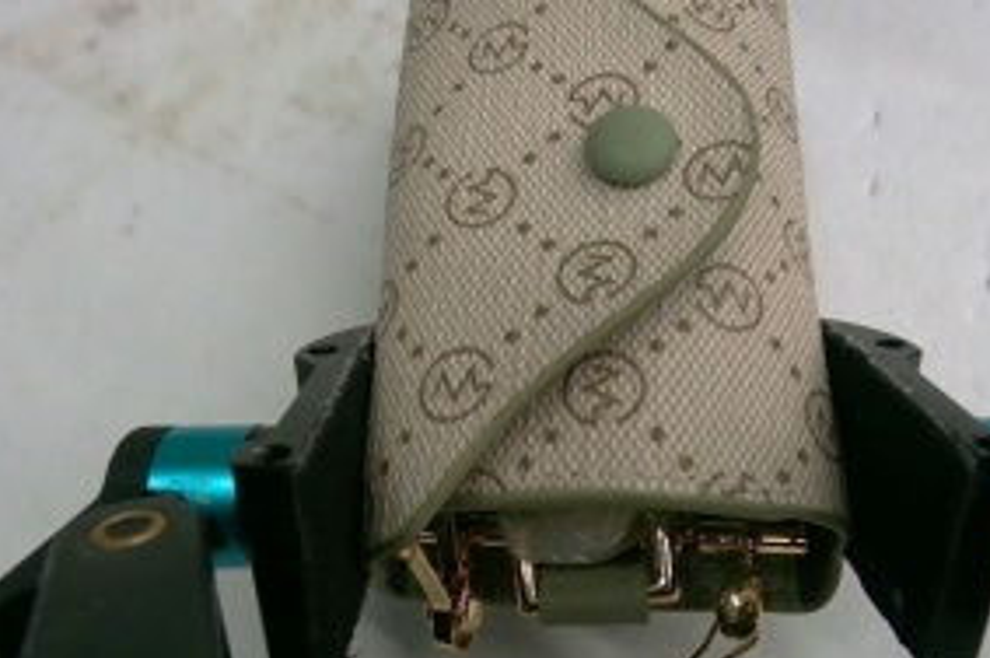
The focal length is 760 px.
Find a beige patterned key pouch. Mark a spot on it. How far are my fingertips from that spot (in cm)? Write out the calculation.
Where the fingertips would meet: pixel (597, 463), depth ≈ 11.2 cm
Beige patterned key pouch: pixel (603, 376), depth ≈ 8.4 cm
Forward = object depth − fingertip depth = 8.4 − 11.2 = -2.8 cm
Right of the fingertips ≈ -0.2 cm
Down from the fingertips ≈ -1.1 cm
Straight-line distance = √(forward² + right² + down²) = √((-2.8)² + (-0.2)² + (-1.1)²) = 3.0 cm
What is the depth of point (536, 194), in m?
0.09
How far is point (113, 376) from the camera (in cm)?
12.9
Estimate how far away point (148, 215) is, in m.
0.14
